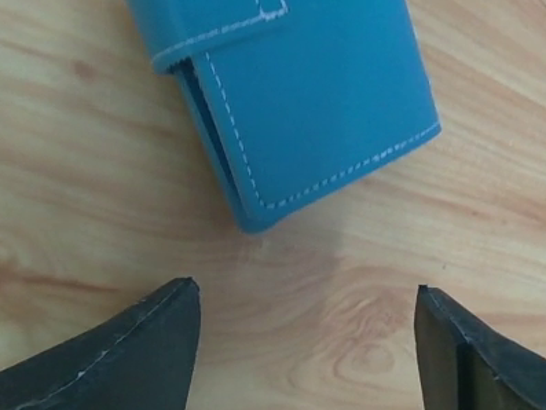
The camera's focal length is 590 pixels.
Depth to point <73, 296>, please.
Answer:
roughly 0.142 m
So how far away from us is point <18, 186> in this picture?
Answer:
roughly 0.135 m
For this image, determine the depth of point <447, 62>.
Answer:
roughly 0.200 m
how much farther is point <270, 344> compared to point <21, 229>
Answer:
roughly 0.033 m
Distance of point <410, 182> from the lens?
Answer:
roughly 0.193 m
